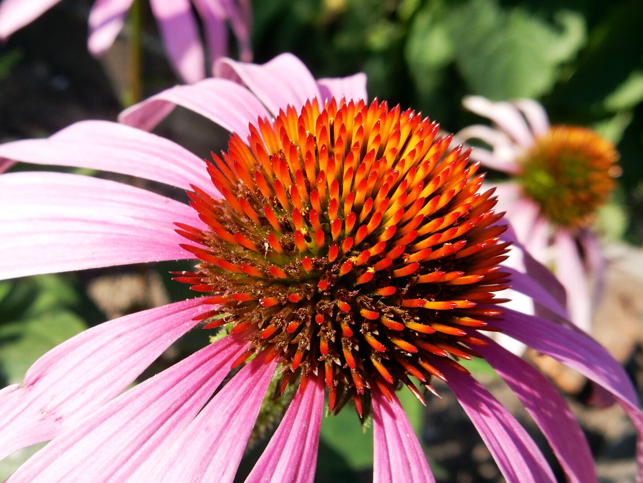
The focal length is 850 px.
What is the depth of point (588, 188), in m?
0.209
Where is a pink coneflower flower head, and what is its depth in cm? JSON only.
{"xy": [548, 189], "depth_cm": 20.9}
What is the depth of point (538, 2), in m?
0.241
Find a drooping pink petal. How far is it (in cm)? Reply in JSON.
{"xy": [105, 154], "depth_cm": 10.9}
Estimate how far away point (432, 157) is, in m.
0.108
